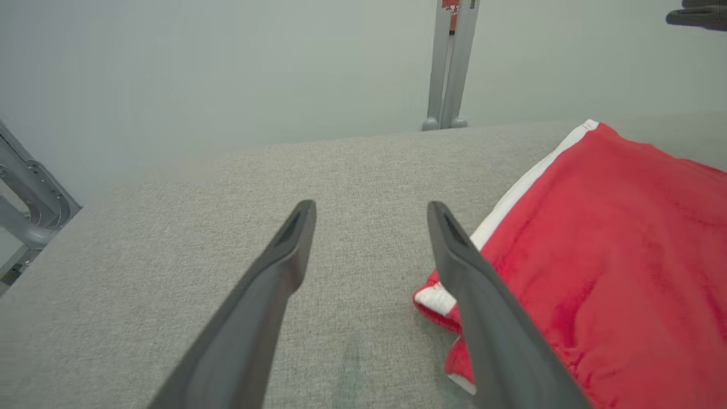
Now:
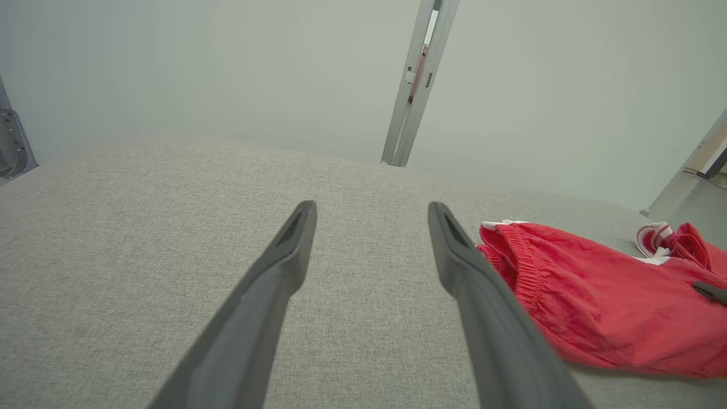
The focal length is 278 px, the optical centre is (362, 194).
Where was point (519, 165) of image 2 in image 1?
[603, 81]
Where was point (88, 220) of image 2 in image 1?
[103, 331]
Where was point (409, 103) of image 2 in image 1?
[451, 36]
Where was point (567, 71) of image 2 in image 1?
out of view
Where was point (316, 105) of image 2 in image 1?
[337, 70]
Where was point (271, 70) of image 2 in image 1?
[274, 42]
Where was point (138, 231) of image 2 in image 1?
[165, 338]
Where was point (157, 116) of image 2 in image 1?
[171, 130]
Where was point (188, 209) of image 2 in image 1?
[221, 280]
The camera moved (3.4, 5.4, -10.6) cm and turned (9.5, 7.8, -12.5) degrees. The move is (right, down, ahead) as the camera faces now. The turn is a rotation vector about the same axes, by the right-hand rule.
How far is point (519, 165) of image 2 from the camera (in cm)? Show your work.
Same point in image 1: (603, 81)
Lens distortion: too large to triangulate
Depth by eye ≈ 84.9 cm
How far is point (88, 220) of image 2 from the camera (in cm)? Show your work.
Same point in image 1: (103, 331)
Lens distortion: too large to triangulate
Depth by eye ≈ 24.6 cm
